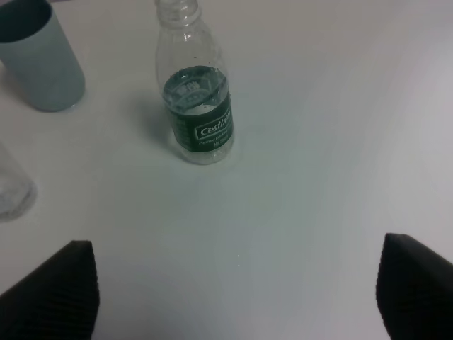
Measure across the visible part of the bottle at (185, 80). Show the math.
Physical size ≈ 5.6 cm
Opposite edges: (159, 85), (226, 74)
Apparent size = sqrt((226 - 159)^2 + (85 - 74)^2) = 68 px
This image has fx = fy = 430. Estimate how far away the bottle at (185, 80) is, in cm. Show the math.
Depth = focal length * physical size / apparent size = 430 * 5.6 / 68 = 35.4 cm
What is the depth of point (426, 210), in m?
0.366
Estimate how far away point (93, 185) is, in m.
0.413
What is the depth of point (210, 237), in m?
0.369
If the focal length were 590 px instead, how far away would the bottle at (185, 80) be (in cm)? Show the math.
Depth = focal length * physical size / apparent size = 590 * 5.6 / 68 = 48.6 cm
